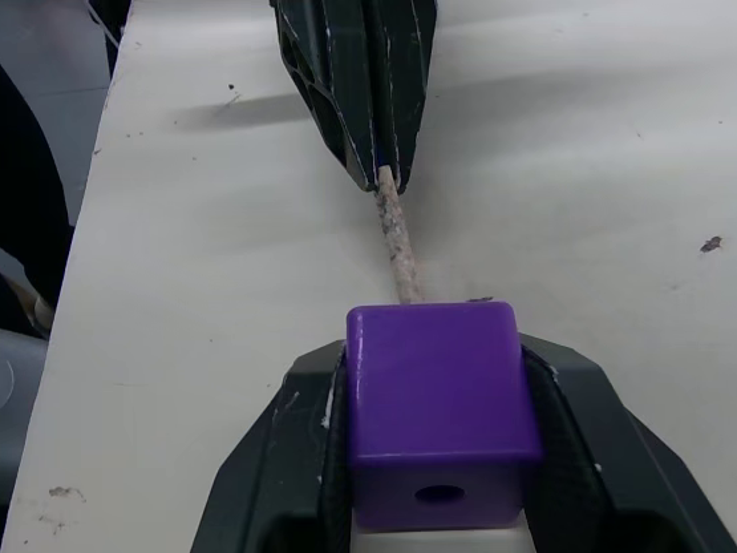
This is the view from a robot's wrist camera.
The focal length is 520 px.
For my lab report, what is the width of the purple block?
About 0.027 metres

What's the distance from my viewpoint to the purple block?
About 0.077 metres

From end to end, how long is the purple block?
About 0.038 metres

